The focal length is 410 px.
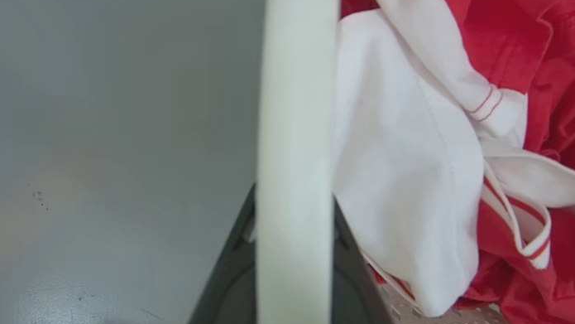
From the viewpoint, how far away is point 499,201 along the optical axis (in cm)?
15.9

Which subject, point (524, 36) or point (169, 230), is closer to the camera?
point (524, 36)

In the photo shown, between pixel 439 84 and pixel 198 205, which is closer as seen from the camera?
pixel 439 84

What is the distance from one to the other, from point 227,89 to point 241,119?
0.028 m

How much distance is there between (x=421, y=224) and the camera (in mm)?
157

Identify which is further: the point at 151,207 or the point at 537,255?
the point at 151,207

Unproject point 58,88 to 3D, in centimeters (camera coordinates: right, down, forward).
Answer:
(-19.2, -6.2, 33.4)

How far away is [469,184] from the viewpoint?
0.161 m

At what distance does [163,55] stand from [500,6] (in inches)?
10.19

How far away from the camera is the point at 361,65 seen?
0.504 feet

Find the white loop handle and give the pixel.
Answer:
[294,73]

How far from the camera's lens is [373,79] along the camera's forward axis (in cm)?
15.5

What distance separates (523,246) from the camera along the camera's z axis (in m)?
0.158

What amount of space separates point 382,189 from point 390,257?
27 millimetres

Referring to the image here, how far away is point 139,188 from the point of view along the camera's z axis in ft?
1.145

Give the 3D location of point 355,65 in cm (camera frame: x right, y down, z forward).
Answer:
(2.5, -3.6, 15.3)

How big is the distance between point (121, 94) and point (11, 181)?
4.59 inches

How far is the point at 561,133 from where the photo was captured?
19.4 cm
